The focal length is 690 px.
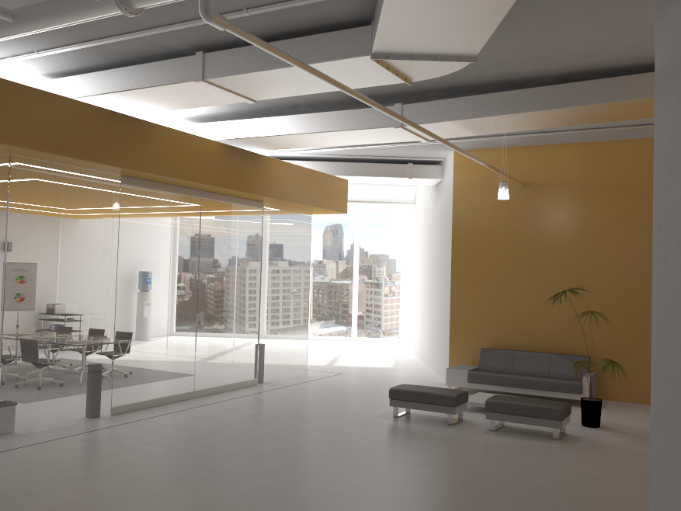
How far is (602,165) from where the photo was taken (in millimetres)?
12147

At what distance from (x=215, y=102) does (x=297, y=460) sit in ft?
14.5

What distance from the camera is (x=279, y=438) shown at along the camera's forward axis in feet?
27.5

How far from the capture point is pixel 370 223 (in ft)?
70.4

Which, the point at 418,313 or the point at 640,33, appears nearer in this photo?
the point at 640,33

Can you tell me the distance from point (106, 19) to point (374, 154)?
7.80 m

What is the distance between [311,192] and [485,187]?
3300 mm

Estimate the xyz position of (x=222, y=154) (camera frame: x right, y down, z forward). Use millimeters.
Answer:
(-1819, -1562, 10559)

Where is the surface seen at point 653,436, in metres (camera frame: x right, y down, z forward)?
(2.34, 1.35, 5.22)

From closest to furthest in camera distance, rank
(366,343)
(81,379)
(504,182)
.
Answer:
(81,379)
(504,182)
(366,343)

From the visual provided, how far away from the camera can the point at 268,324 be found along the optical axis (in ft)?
41.3

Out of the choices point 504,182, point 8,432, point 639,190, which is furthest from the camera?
point 639,190

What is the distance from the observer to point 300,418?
31.3 ft

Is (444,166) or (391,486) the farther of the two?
(444,166)

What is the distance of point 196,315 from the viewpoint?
10.9 meters

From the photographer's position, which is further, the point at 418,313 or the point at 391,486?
the point at 418,313

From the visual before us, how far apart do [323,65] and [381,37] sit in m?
1.01

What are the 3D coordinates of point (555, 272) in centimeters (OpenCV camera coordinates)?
(386, 30, 1245)

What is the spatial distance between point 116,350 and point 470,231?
6.98 m

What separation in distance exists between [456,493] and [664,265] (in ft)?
9.33

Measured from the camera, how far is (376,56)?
6562mm

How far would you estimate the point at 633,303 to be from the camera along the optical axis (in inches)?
465

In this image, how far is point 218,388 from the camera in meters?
11.3
